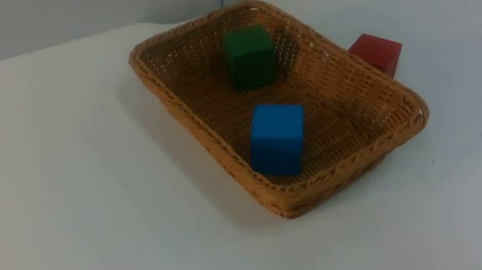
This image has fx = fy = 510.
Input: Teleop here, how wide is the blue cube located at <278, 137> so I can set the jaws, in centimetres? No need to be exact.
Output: 5 centimetres
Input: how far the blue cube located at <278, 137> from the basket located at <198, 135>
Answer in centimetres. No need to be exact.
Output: 8 centimetres
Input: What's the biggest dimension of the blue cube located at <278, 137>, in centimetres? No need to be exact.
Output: 7 centimetres
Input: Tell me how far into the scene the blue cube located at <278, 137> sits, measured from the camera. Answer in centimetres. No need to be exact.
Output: 48 centimetres
